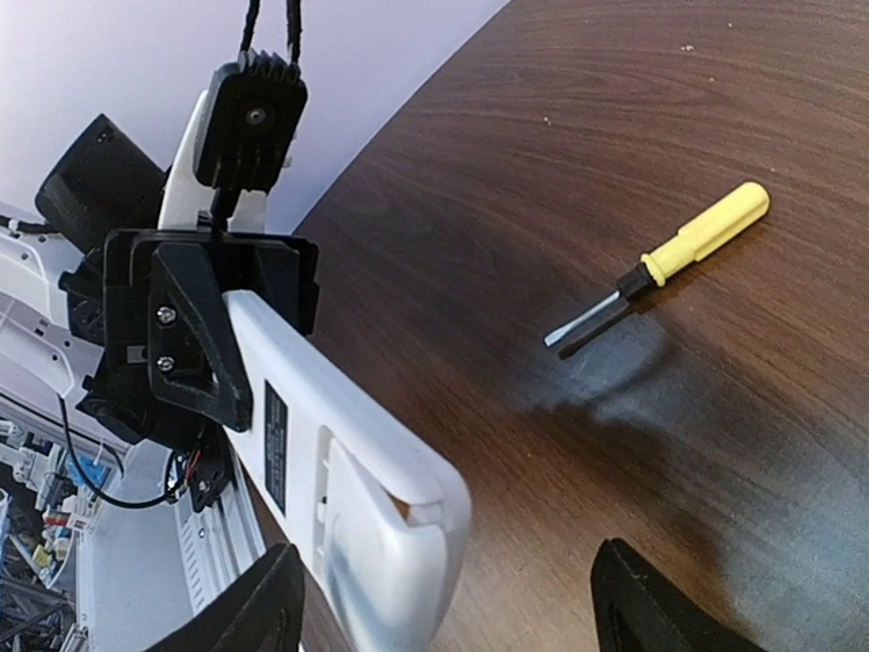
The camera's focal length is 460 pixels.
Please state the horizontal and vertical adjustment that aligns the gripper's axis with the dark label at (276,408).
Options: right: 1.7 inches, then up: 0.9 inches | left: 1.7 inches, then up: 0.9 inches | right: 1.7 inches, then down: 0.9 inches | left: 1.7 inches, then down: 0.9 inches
left: 1.7 inches, then up: 0.9 inches
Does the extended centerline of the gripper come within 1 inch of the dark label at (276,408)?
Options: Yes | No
No
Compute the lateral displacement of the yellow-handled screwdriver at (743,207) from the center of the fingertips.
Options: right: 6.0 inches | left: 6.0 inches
right: 6.0 inches
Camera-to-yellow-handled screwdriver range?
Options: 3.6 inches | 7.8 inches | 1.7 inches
7.8 inches
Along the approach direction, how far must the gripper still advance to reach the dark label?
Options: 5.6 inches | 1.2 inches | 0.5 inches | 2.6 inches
1.2 inches
